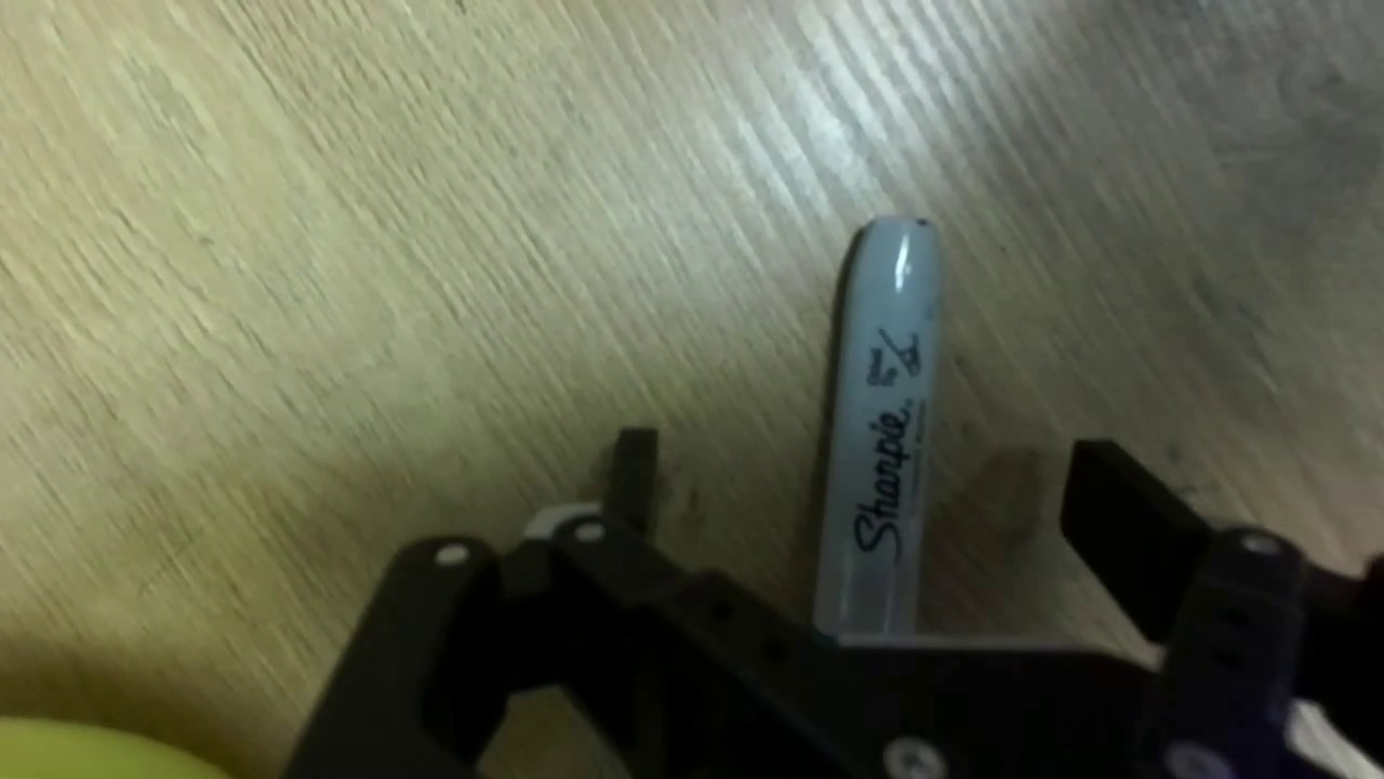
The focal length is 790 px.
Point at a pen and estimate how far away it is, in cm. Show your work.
Location: (882, 432)
Edges: (829, 424), (928, 431)
Size in pixels = √((928 − 829)² + (431 − 424)²) = 99 px
Physical size ≈ 2.0 cm
Distance from the camera = focal length × physical size ÷ size in pixels = 790 × 2.0 ÷ 99 = 16.0 cm
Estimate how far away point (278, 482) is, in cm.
17.3
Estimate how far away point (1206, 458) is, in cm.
17.3
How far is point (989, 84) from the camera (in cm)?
16.6
